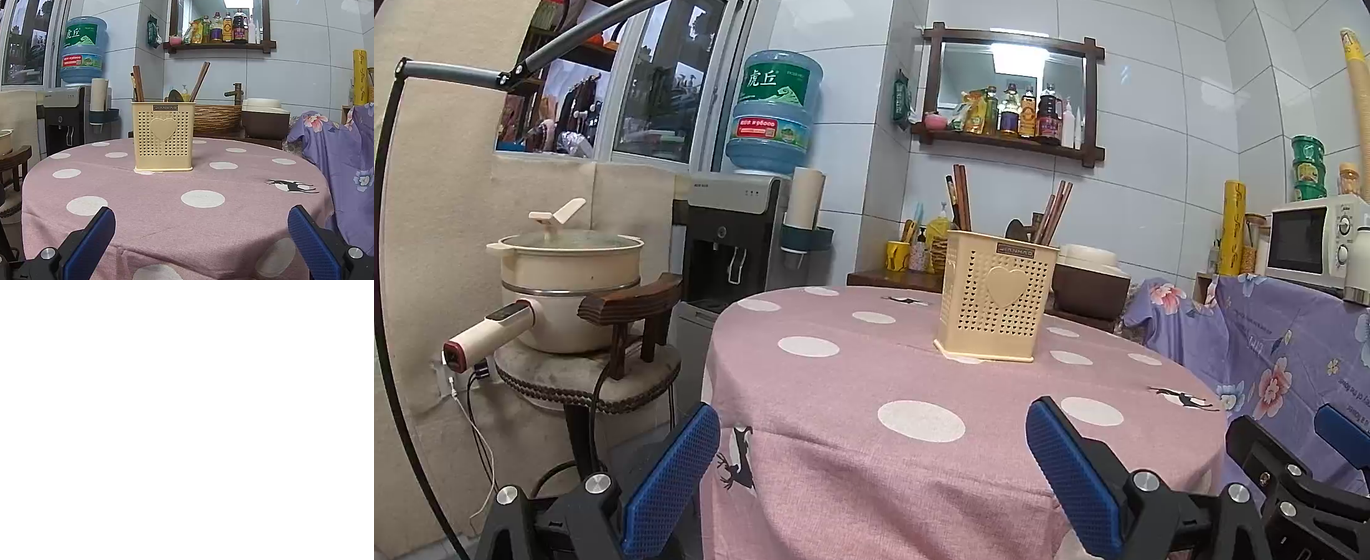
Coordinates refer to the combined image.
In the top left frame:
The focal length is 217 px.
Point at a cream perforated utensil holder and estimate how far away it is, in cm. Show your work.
Position in the image: (162, 140)
Opposite edges: (133, 136), (192, 136)
Apparent size = 192 − 133 = 59 px
Physical size ≈ 12.9 cm
Depth = focal length × physical size / apparent size = 217 × 12.9 / 59 = 47.4 cm
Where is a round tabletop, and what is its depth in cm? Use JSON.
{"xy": [236, 214], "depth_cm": 29.6}
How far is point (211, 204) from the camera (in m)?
0.329
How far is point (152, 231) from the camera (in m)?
0.246
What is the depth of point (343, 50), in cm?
116.7
